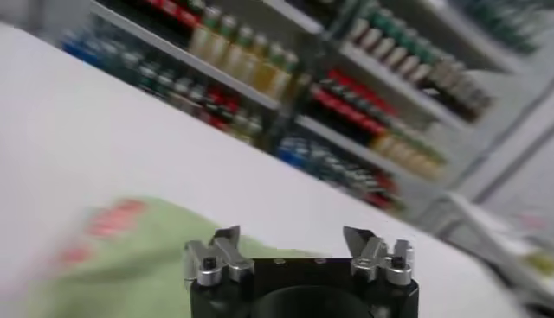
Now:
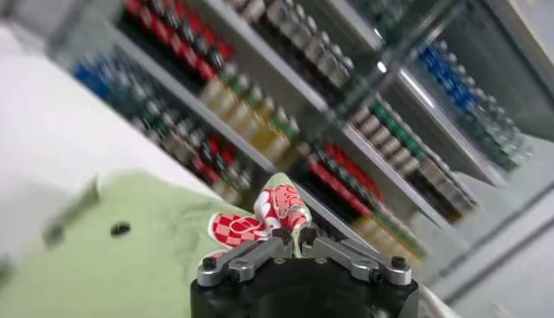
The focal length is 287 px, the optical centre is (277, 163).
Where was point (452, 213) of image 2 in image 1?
[469, 113]
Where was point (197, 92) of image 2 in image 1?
[185, 45]
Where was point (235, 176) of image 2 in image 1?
[244, 122]
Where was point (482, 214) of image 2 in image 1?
[500, 108]
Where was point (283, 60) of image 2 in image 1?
out of view
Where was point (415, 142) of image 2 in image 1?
[421, 47]
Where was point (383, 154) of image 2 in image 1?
[389, 66]
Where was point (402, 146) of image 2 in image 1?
[407, 55]
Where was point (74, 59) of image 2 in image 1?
[55, 38]
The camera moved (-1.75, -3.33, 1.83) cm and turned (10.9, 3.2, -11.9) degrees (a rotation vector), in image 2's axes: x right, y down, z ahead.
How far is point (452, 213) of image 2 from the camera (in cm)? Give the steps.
In image 1: (469, 113)
Lens distortion: small
Corrected for the turn = (469, 113) rotated by (-10.9, -3.2, 11.9) degrees = (447, 206)
Disparity in y = 206 − 213 = -7 px, too small to triangulate
Depth by eye ≈ 148.4 cm
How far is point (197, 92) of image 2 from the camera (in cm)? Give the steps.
In image 1: (185, 45)
Lens distortion: small
Corrected for the turn = (185, 45) rotated by (-10.9, -3.2, 11.9) degrees = (193, 86)
Disparity in y = 86 − 92 = -6 px, too small to triangulate
Depth by eye ≈ 119.1 cm
